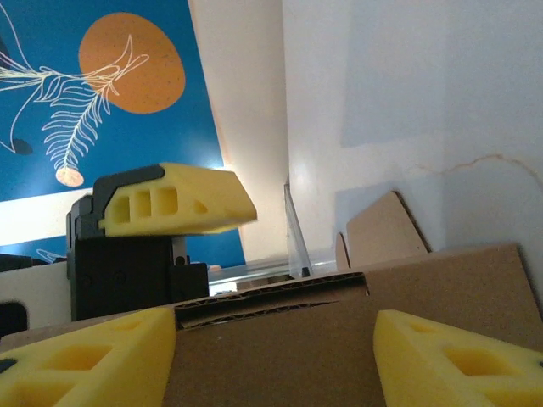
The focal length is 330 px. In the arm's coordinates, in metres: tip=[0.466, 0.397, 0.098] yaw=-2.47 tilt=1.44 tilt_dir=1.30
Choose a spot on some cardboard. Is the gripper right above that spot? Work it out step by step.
Cardboard: at (282, 343)
Where the gripper would land: (302, 318)
Offset right in the image ≈ 0.005 m (measured in the arm's xy plane; from this camera angle, the point appears left of the landing spot)
Offset up in the image ≈ -0.007 m
Image right, in the arm's axes = (cos(yaw), sin(yaw)) = (cos(-2.47), sin(-2.47)) = (-0.783, -0.622)
Image up, in the arm's axes = (-sin(yaw), cos(yaw)) = (0.622, -0.783)
Move = offset right × image right + offset up × image up = 0.005 × (-0.783, -0.622) + (-0.007) × (0.622, -0.783) = (-0.008, 0.002) m
New position = tip + move = (0.466, 0.397) + (-0.008, 0.002) = (0.458, 0.399) m
Length of the move = √((-0.008)² + 0.002²) = 0.008 m
Lined up (within 0.02 m)? 0.008 < 0.02, so yes
